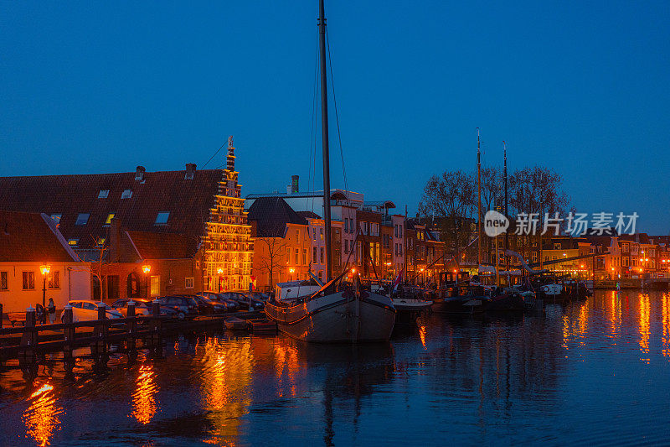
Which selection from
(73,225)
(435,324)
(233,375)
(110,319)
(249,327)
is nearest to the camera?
(233,375)

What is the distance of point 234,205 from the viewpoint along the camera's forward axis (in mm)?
75375

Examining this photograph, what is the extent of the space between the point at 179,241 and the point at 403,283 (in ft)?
68.5

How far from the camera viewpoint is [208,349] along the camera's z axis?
40.2 metres

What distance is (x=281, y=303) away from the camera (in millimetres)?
48375

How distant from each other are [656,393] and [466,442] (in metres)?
10.9

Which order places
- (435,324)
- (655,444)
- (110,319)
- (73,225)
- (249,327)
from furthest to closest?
(73,225)
(435,324)
(249,327)
(110,319)
(655,444)

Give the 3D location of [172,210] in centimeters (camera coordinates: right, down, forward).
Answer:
(-1582, -131, 7356)

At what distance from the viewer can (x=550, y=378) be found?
30.5 metres

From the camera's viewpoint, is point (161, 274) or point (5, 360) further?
point (161, 274)

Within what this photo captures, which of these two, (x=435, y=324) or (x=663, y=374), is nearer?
(x=663, y=374)

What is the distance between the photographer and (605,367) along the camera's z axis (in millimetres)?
33906

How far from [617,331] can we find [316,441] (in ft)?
124

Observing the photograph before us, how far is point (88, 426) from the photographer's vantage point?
2153cm

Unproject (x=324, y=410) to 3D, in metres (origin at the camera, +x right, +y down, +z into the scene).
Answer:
(-0.34, 5.98, 24.14)

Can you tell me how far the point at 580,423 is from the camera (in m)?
22.1

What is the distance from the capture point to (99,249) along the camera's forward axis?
2559 inches

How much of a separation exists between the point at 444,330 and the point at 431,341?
8367 millimetres

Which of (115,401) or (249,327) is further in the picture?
(249,327)

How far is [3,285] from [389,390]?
107ft

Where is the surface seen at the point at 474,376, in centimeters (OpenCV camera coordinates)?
(577, 630, 3116)

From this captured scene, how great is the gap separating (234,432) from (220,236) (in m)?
53.0

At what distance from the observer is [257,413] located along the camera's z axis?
23422mm
